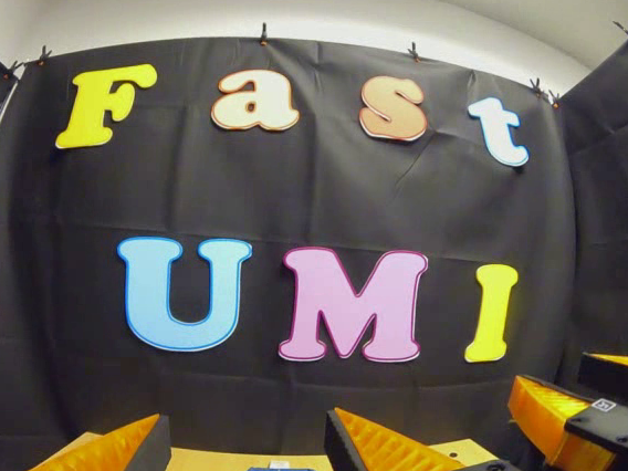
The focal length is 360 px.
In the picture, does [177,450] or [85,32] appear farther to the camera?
[85,32]

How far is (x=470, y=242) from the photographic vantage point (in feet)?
3.087

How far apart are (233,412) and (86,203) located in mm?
744

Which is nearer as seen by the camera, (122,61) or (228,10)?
(122,61)

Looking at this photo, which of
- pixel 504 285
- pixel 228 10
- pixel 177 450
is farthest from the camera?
pixel 228 10

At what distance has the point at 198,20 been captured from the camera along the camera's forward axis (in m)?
1.057

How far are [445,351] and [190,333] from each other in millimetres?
671

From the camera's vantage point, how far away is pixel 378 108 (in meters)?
0.991

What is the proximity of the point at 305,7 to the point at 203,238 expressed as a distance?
3.749ft

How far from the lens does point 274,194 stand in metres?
0.886

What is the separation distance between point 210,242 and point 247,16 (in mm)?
1014

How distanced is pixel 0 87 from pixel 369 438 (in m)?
1.454

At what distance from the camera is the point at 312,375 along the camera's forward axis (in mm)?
817

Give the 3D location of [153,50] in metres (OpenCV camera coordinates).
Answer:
(-0.503, -0.744, 0.969)

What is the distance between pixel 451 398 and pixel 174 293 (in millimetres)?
830

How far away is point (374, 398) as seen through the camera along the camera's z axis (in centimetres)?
82.5

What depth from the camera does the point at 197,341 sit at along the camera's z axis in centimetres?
78.2

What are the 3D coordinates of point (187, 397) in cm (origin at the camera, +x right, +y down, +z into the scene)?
(-30.9, 46.9, 76.8)

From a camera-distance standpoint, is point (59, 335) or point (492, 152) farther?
point (492, 152)

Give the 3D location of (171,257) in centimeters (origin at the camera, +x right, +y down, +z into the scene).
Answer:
(-34.4, 5.7, 80.7)

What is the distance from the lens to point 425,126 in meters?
0.996

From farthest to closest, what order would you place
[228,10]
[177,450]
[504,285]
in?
[228,10]
[504,285]
[177,450]

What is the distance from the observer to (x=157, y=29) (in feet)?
3.349
